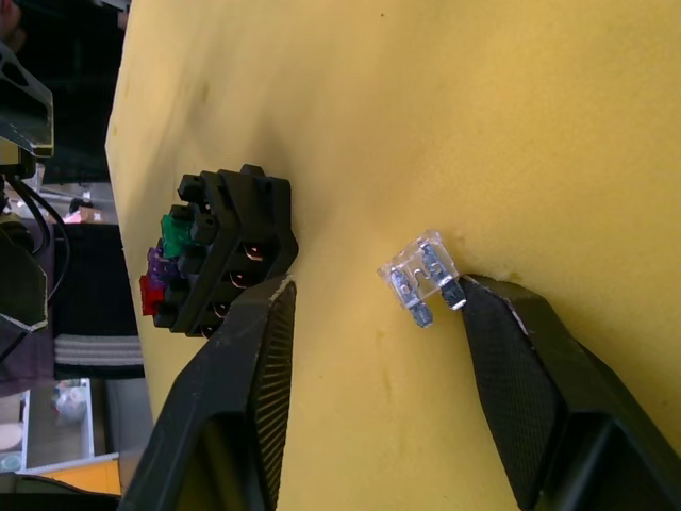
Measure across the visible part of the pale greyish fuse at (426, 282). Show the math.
Real span ≈ 1.6 cm
Edges: (400, 302), (453, 262)
Span in the image = √((453 − 400)² + (302 − 262)²) = 66 px
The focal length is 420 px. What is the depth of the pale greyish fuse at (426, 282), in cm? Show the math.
Depth = focal length × real span ÷ span in the image = 420 × 1.6 ÷ 66 = 10.2 cm
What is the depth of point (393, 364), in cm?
11.2
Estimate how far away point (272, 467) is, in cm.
6.7
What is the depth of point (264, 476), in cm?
6.3
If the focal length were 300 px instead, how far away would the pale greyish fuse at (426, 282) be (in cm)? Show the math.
Depth = focal length × real span ÷ span in the image = 300 × 1.6 ÷ 66 = 7.3 cm
